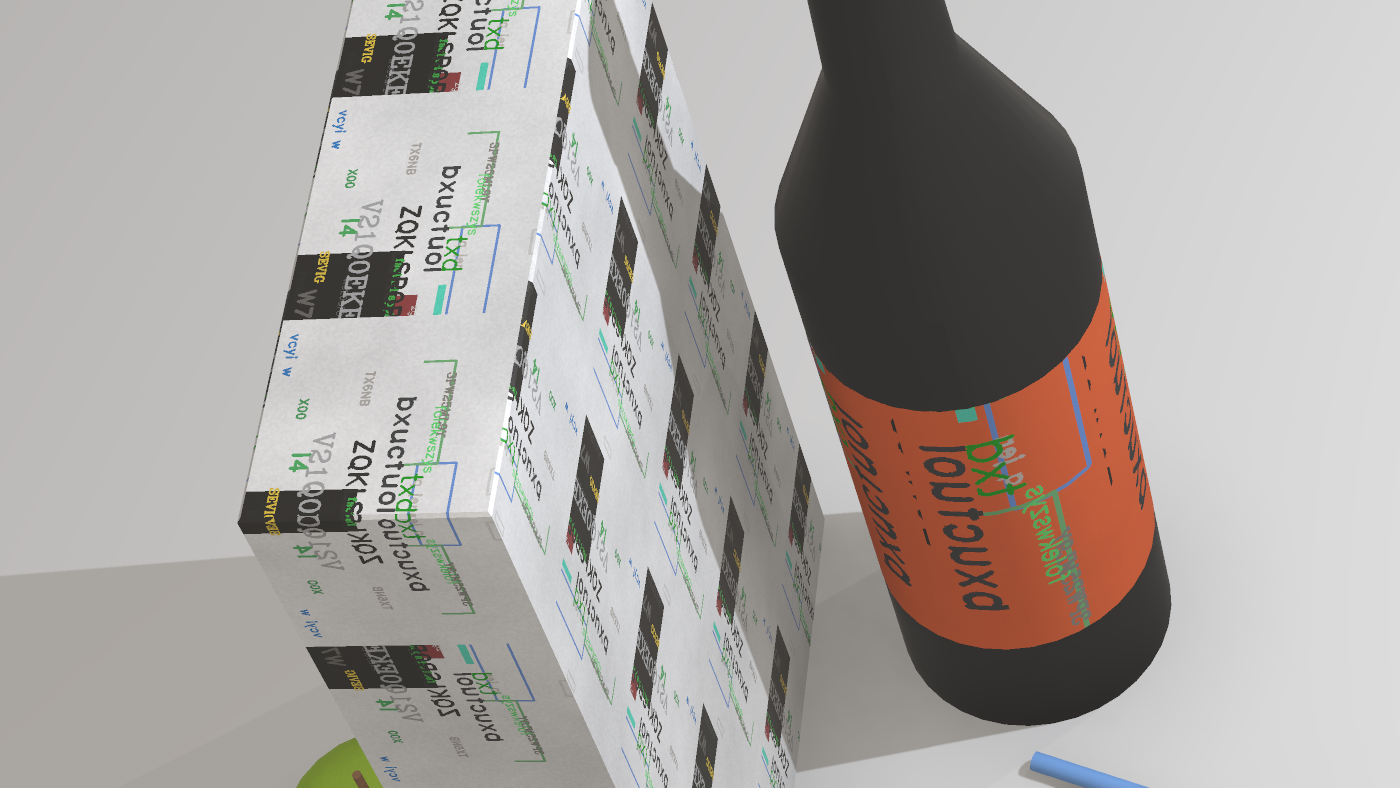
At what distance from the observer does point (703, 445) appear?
0.970 meters

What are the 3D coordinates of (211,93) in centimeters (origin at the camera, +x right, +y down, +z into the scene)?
(-16.1, -9.9, 126.4)

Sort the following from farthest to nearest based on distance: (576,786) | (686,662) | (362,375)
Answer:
(686,662), (576,786), (362,375)

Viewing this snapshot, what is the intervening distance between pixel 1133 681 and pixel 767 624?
10.5 cm

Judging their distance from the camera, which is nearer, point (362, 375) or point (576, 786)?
point (362, 375)

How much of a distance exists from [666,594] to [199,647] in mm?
249

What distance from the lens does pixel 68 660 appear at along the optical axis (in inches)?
44.88

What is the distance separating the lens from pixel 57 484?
118.1 cm

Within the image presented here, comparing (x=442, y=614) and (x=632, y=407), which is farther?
(x=632, y=407)

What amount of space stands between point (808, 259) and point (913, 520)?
3.83 inches

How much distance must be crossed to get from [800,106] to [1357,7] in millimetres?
175

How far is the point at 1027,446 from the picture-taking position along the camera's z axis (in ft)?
3.132

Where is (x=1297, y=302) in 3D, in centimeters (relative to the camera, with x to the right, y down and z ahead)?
(17.4, -2.7, 112.1)

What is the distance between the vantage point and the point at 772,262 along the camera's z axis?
1.172 m

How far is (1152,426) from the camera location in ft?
3.630

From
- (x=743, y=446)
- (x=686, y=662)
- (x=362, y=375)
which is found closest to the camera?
(x=362, y=375)

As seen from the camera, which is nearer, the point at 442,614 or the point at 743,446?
the point at 442,614

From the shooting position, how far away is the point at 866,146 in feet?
2.916

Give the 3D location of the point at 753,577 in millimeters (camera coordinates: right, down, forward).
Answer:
(14, 49, 1020)

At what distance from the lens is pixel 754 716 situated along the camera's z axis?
1.016 meters

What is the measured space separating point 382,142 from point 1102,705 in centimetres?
30.4

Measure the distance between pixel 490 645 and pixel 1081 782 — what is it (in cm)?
25.9

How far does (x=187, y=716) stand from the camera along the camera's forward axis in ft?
3.671
